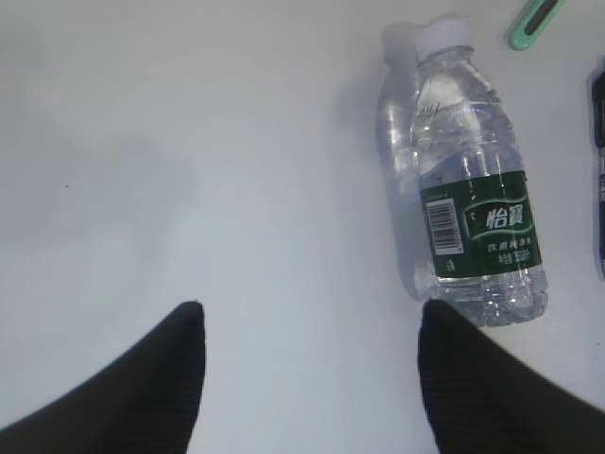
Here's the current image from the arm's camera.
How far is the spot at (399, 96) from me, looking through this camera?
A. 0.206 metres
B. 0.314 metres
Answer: B
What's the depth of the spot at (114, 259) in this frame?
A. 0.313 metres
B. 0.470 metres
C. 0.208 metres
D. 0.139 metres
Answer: A
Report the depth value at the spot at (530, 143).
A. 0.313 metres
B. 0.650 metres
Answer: A
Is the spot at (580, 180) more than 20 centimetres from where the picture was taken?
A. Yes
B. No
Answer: A
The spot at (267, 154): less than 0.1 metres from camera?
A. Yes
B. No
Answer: B
